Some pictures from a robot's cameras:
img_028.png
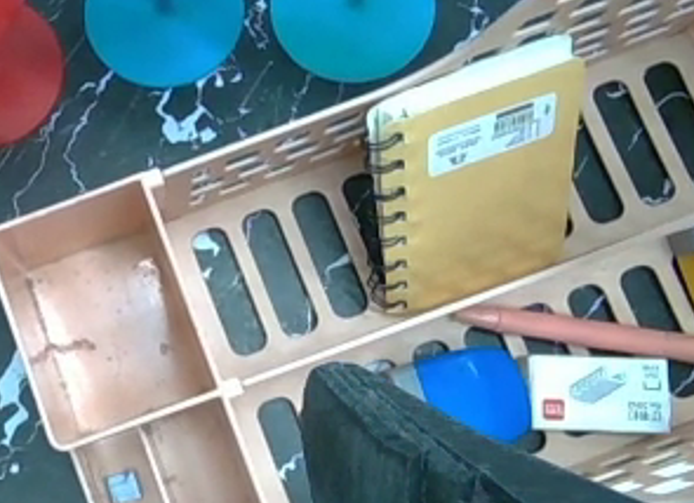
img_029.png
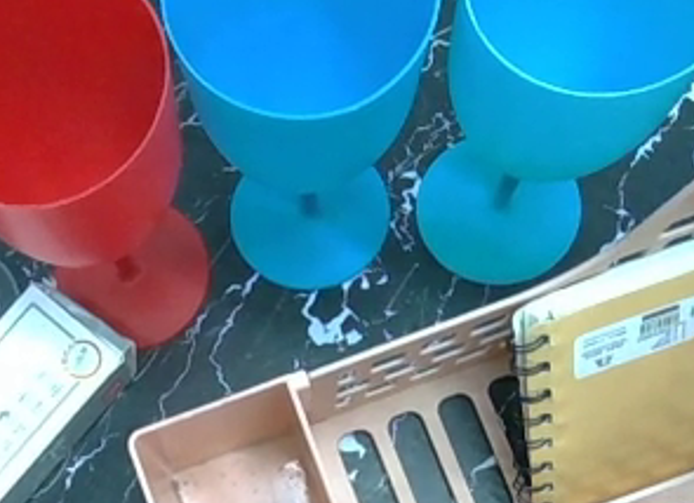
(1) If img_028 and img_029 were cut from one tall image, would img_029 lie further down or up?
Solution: Up.
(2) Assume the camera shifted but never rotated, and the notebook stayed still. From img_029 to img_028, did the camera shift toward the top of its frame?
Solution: No.
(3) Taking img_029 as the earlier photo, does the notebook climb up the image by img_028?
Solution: Yes.
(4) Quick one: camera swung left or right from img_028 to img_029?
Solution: Left.
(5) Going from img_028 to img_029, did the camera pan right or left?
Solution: Left.
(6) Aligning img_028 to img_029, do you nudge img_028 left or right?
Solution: Right.
